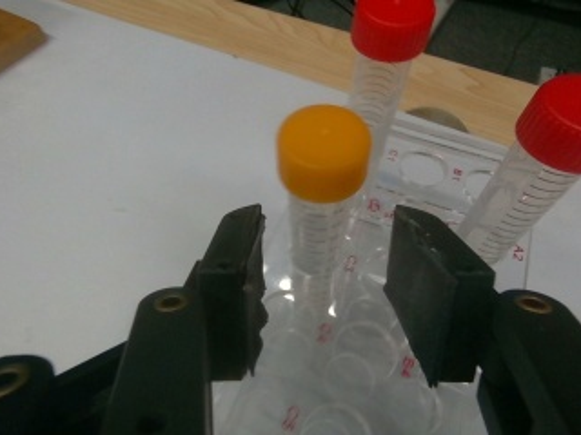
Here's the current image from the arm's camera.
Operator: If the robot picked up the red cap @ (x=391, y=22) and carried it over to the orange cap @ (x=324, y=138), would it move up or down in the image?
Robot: Down.
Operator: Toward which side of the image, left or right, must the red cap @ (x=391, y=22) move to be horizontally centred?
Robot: Left.
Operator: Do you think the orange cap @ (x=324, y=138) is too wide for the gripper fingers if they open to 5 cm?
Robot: No.
